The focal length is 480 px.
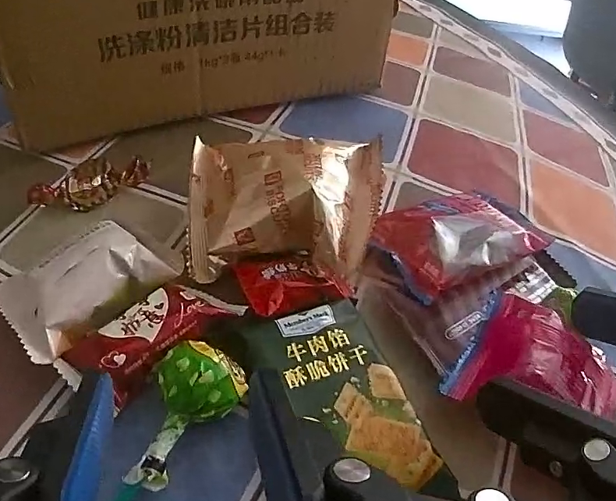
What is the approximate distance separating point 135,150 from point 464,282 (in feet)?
0.58

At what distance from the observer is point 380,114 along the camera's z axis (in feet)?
0.97

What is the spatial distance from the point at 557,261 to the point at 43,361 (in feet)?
0.77

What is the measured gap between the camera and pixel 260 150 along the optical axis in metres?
0.19

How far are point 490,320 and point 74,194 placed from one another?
0.604 ft

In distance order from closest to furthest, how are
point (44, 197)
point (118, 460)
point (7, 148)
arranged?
point (118, 460), point (44, 197), point (7, 148)

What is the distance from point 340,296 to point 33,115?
176 millimetres

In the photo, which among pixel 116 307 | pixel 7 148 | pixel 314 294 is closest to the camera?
pixel 116 307

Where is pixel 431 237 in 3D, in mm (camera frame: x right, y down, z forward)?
(51, -5, 192)

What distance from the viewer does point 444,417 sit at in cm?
15.8

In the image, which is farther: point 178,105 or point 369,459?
point 178,105

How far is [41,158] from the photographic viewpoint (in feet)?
0.76

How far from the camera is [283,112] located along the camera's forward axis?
0.28 metres

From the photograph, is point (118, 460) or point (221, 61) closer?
point (118, 460)

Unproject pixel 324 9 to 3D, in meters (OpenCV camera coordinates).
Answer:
(0.016, -0.134, 0.247)

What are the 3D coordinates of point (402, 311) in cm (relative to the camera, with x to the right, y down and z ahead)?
(3.7, 2.3, 18.0)

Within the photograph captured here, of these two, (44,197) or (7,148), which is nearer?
(44,197)

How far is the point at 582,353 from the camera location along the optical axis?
150 millimetres

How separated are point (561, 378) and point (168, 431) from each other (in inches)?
5.08

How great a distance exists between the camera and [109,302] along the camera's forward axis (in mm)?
152

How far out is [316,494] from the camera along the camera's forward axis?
0.07 metres

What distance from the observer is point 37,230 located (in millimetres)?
194

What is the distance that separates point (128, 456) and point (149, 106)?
0.18 m
